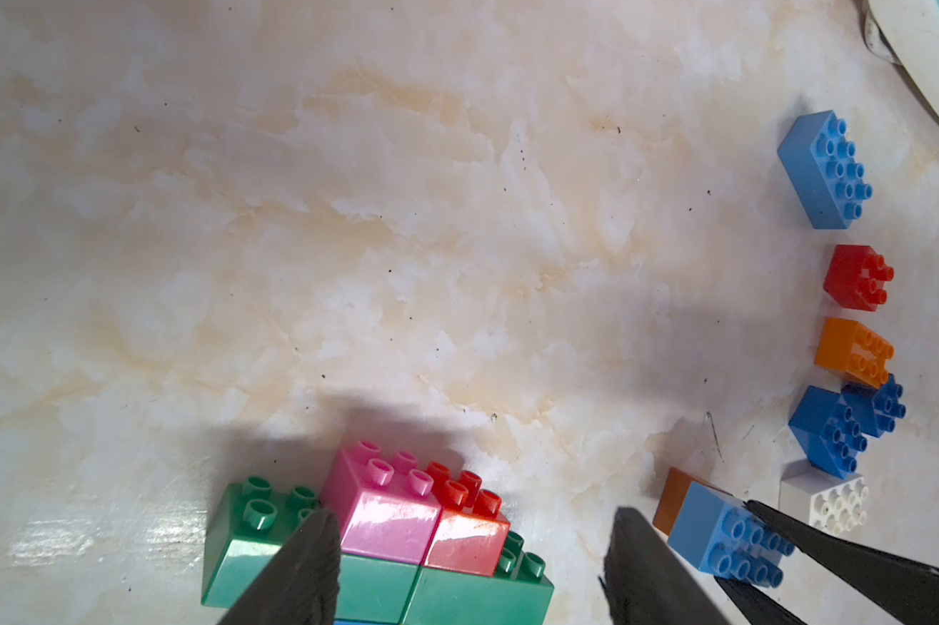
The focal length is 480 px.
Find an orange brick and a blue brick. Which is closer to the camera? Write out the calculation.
Orange brick: pixel (855, 353), depth ≈ 31.1 cm
Blue brick: pixel (817, 154), depth ≈ 27.7 cm
Depths: 27.7 < 31.1
Answer: blue brick
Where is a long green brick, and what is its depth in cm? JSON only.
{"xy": [455, 600], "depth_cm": 16.9}
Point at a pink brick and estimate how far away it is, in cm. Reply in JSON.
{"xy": [379, 496], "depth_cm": 15.3}
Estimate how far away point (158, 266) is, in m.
0.148
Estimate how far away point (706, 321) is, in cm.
27.0
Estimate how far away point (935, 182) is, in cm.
39.2
